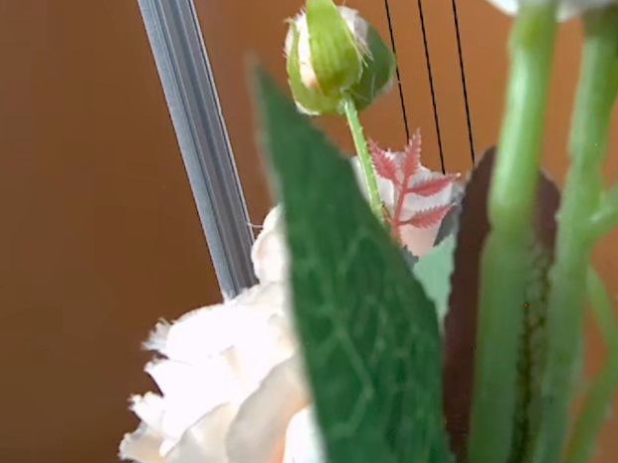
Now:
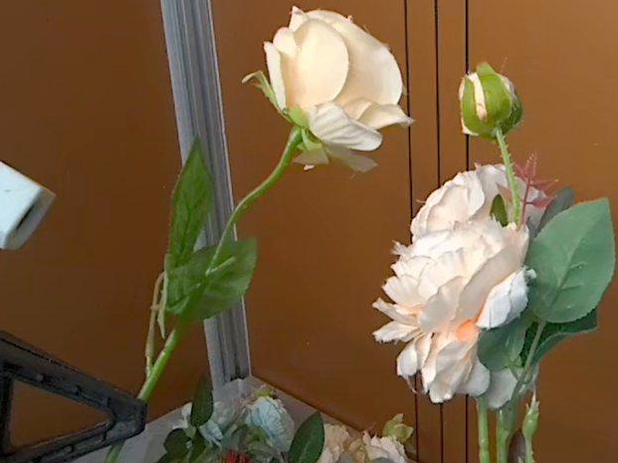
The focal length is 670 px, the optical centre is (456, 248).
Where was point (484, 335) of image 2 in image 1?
out of view
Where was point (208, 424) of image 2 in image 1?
hidden
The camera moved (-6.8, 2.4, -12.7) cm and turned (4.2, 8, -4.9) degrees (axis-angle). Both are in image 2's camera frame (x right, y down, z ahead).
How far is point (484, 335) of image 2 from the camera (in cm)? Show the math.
In image 1: out of view, so can't triangulate
Depth by eye ≈ 25.7 cm
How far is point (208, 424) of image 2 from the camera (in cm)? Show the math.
In image 1: hidden, so can't triangulate
Depth by eye ≈ 72.8 cm
